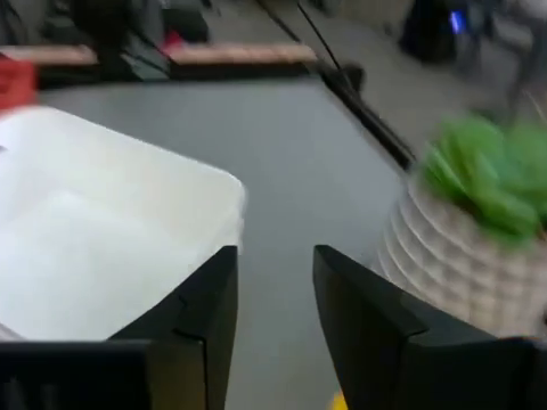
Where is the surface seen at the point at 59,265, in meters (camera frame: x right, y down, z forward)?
(-0.165, 0.047, 0.277)

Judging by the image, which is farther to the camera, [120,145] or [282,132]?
[282,132]

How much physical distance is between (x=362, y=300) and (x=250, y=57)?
68.6cm

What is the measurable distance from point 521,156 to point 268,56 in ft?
1.819

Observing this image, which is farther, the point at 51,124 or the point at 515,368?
the point at 51,124

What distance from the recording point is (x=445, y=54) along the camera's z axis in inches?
124.31

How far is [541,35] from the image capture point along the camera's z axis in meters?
2.693

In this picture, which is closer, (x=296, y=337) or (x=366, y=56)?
(x=296, y=337)

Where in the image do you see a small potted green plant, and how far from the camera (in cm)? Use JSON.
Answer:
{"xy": [504, 216], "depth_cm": 22.1}

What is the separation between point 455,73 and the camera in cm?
302.4

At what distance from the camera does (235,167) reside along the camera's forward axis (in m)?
0.450

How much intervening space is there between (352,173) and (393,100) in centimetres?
226.4

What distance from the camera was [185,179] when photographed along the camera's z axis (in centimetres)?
25.4

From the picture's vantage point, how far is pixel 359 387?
0.254 feet

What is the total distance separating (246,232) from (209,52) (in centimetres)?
44.7

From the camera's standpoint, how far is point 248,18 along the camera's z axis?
350.0 cm

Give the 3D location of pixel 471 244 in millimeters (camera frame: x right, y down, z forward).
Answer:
(122, 24, 238)

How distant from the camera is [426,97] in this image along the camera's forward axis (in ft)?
8.626
